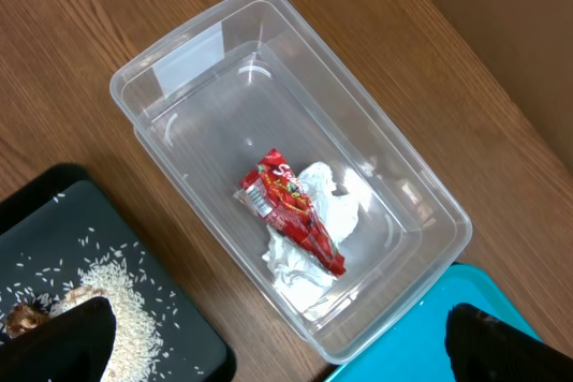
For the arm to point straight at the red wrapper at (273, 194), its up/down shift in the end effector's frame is 77 millimeters down.
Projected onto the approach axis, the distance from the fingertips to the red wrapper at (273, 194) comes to 233 millimeters.
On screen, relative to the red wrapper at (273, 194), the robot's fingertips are lower.
